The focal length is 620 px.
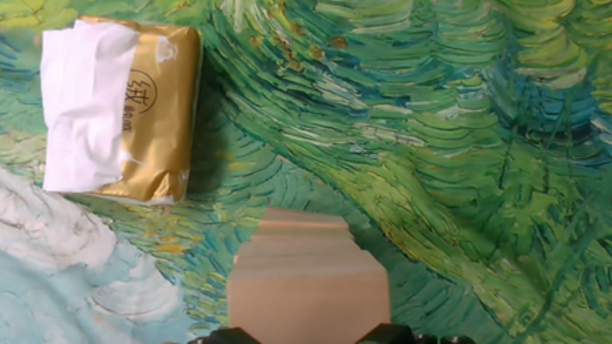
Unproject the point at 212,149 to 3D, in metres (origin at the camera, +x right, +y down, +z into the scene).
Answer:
(-0.078, -0.019, 0.521)

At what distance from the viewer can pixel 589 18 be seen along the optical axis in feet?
1.754

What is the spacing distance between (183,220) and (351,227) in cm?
14.0

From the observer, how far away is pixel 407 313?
1.722 ft

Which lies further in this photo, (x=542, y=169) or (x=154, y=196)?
(x=542, y=169)

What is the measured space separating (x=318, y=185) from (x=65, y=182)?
19.7 centimetres

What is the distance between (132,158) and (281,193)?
12.6cm

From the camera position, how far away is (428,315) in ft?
1.723

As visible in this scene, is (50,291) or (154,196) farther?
(50,291)

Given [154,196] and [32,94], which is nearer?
[154,196]

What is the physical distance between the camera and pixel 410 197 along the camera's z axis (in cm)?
52.5

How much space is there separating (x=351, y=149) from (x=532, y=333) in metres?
0.219

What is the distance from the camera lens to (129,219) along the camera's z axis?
1.698 feet

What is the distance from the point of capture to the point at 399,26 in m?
0.529

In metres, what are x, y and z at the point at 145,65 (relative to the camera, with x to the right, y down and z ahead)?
(-0.119, -0.079, 0.462)

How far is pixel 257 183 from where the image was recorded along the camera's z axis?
522 mm

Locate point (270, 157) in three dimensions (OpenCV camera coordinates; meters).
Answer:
(-0.030, -0.012, 0.523)

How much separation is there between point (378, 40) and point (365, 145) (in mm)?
90

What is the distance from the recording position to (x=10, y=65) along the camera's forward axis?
0.513 m

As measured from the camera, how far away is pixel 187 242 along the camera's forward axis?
519 millimetres

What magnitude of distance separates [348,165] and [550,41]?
0.676ft
